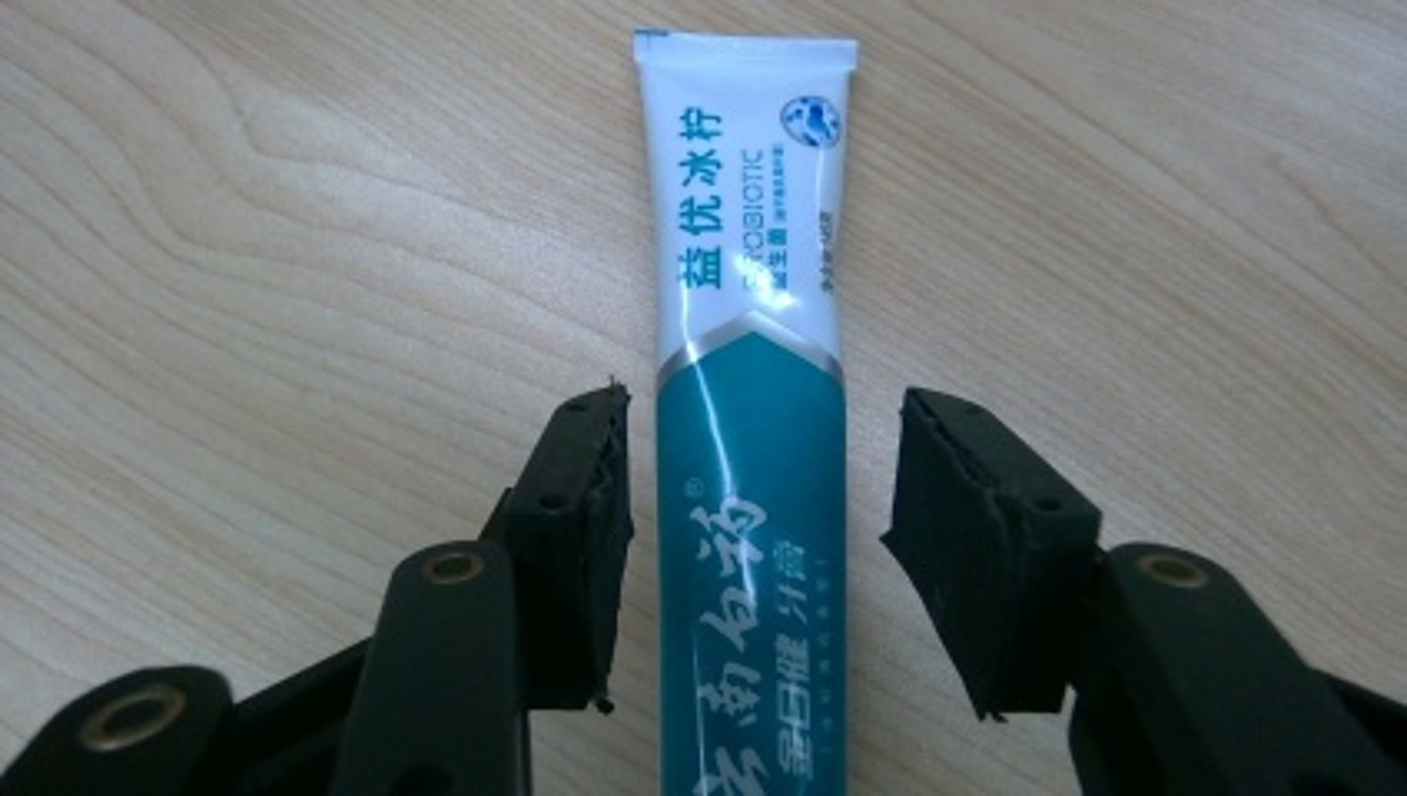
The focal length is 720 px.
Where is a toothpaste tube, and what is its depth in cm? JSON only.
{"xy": [744, 94], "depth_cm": 14.2}
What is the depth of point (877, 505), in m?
0.143
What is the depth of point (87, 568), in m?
0.145
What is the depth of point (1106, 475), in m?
0.143
